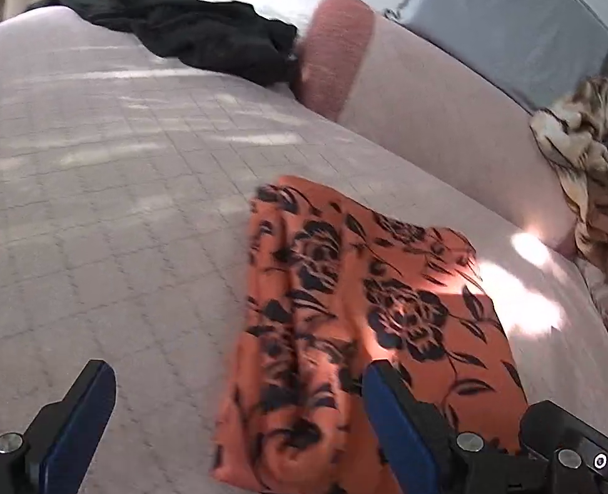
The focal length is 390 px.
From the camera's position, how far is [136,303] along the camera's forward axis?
0.737 feet

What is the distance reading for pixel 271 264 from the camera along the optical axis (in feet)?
0.88

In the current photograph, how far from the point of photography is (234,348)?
23.9cm

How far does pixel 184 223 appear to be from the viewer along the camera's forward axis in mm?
300

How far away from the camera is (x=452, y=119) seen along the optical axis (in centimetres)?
67.8

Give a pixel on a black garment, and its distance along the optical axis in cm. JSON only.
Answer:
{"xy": [201, 27], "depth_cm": 50.8}

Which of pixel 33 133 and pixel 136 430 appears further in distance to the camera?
pixel 33 133

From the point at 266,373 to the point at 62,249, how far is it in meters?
0.16

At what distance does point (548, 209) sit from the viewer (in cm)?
76.4

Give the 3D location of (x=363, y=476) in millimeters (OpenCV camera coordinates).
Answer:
(35, 117, 174)

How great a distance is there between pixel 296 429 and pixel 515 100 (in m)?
0.88

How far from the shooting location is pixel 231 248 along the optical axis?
30.5 centimetres

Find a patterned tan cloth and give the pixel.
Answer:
(607, 159)

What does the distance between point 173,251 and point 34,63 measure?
0.38 meters

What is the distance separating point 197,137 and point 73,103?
0.493ft

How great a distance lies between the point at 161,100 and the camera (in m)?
0.43

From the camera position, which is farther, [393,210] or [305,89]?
[305,89]

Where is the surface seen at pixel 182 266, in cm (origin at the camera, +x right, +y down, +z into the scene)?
(-8.6, 1.4, 26.8)

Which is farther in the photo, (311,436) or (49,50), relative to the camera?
(49,50)

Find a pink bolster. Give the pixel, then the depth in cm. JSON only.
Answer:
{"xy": [333, 52], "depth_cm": 62.7}
